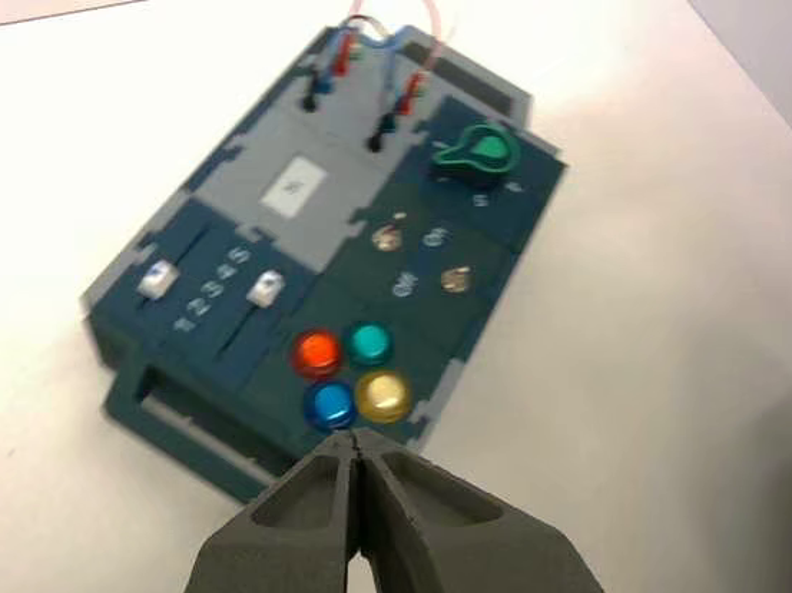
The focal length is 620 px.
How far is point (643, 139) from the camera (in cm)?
62.7
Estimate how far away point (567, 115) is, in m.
0.619
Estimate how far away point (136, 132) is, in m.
0.517
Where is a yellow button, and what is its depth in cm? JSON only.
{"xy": [380, 394], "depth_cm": 37.0}
